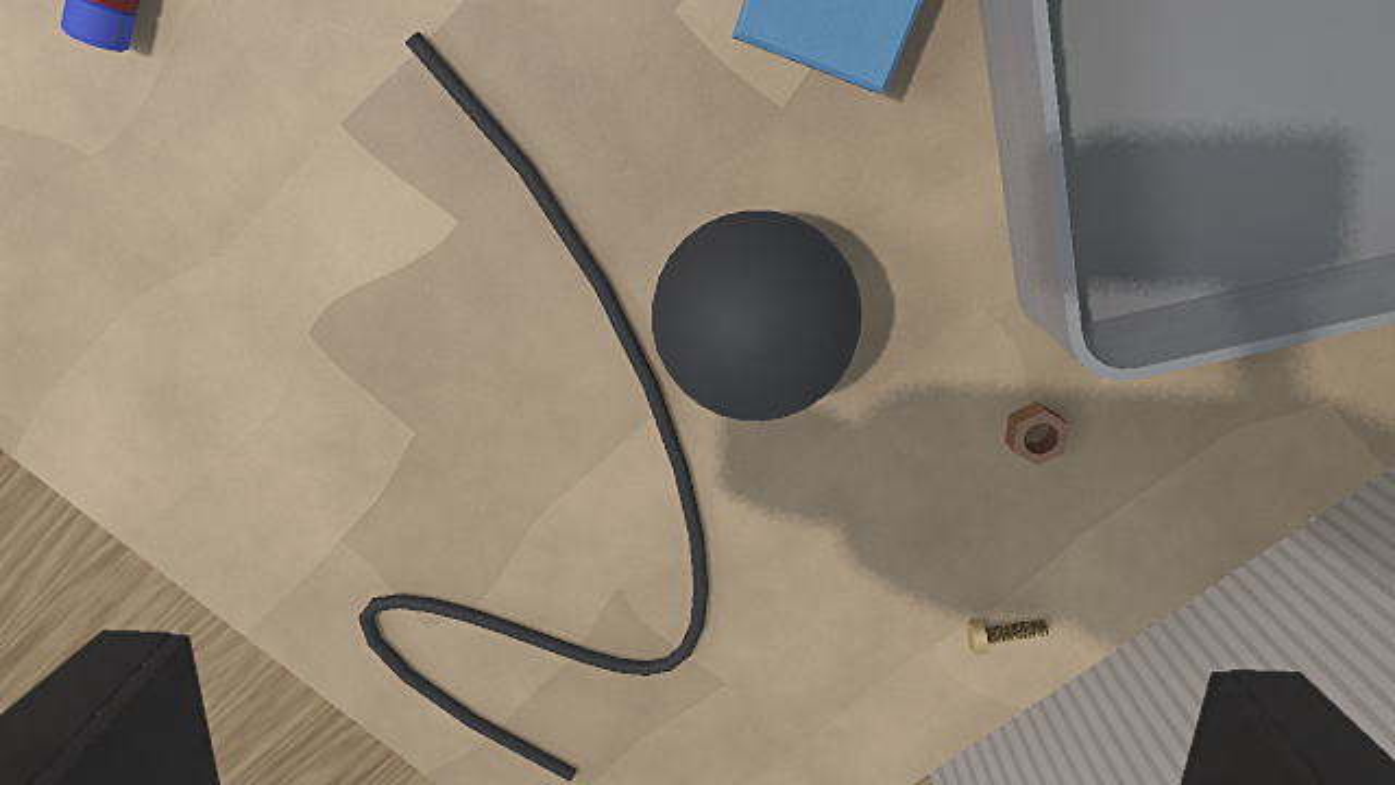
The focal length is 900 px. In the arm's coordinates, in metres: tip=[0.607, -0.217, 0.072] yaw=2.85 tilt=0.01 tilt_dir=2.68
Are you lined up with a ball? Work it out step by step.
Ball: at (757, 315)
Where the gripper would land: (703, 357)
Offset right in the image ≈ 0.013 m
Offset up in the image ≈ 0.012 m
Image right, in the arm's axes = (cos(yaw), sin(yaw)) = (cos(2.85), sin(2.85)) = (-0.958, 0.287)
Image up, in the arm's axes = (-sin(yaw), cos(yaw)) = (-0.287, -0.958)
Move = offset right × image right + offset up × image up = 0.013 × (-0.958, 0.287) + 0.012 × (-0.287, -0.958) = (-0.016, -0.008) m
Goal = tip + move = (0.607, -0.217) + (-0.016, -0.008) = (0.591, -0.225) m
Length of the move = √((-0.016)² + (-0.008)²) = 0.018 m
Lined up (within 0.02 m)? 0.018 < 0.02, so yes
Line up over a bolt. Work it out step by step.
Bolt: at (1003, 633)
Where the gripper would land: (703, 357)
Offset right in the image ≈ 0.104 m
Offset up in the image ≈ -0.110 m
Image right, in the arm's axes = (cos(yaw), sin(yaw)) = (cos(2.85), sin(2.85)) = (-0.958, 0.287)
Image up, in the arm's axes = (-sin(yaw), cos(yaw)) = (-0.287, -0.958)
Move = offset right × image right + offset up × image up = 0.104 × (-0.958, 0.287) + (-0.110) × (-0.287, -0.958) = (-0.068, 0.135) m
Goal = tip + move = (0.607, -0.217) + (-0.068, 0.135) = (0.539, -0.082) m
Length of the move = √((-0.068)² + 0.135²) = 0.151 m
Lined up to begin with (within 0.02 m)? 0.151 ≥ 0.02, so no
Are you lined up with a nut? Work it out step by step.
Nut: at (1047, 443)
Where the gripper would land: (703, 357)
Offset right in the image ≈ 0.109 m
Offset up in the image ≈ -0.042 m
Image right, in the arm's axes = (cos(yaw), sin(yaw)) = (cos(2.85), sin(2.85)) = (-0.958, 0.287)
Image up, in the arm's axes = (-sin(yaw), cos(yaw)) = (-0.287, -0.958)
Move = offset right × image right + offset up × image up = 0.109 × (-0.958, 0.287) + (-0.042) × (-0.287, -0.958) = (-0.092, 0.072) m
Goal = tip + move = (0.607, -0.217) + (-0.092, 0.072) = (0.515, -0.145) m
Length of the move = √((-0.092)² + 0.072²) = 0.117 m
Lined up (within 0.02 m)? 0.117 ≥ 0.02, so no
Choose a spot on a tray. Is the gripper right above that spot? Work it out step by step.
Tray: at (1195, 173)
Where the gripper would land: (703, 357)
Offset right in the image ≈ 0.138 m
Offset up in the image ≈ 0.042 m
Image right, in the arm's axes = (cos(yaw), sin(yaw)) = (cos(2.85), sin(2.85)) = (-0.958, 0.287)
Image up, in the arm's axes = (-sin(yaw), cos(yaw)) = (-0.287, -0.958)
Move = offset right × image right + offset up × image up = 0.138 × (-0.958, 0.287) + 0.042 × (-0.287, -0.958) = (-0.144, -0.001) m
Goal = tip + move = (0.607, -0.217) + (-0.144, -0.001) = (0.463, -0.218) m
Length of the move = √((-0.144)² + (-0.001)²) = 0.144 m
Lined up (within 0.02 m)? 0.144 ≥ 0.02, so no
